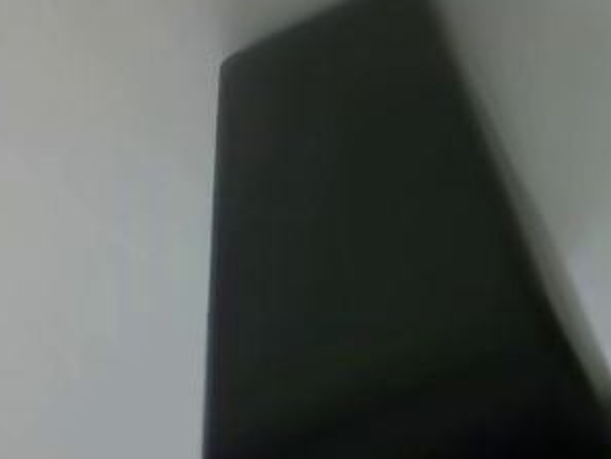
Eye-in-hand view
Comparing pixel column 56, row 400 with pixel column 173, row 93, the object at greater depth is pixel column 56, row 400.
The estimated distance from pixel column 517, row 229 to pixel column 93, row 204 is 10.7 centimetres.
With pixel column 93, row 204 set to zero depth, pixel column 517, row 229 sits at -9.1 centimetres.
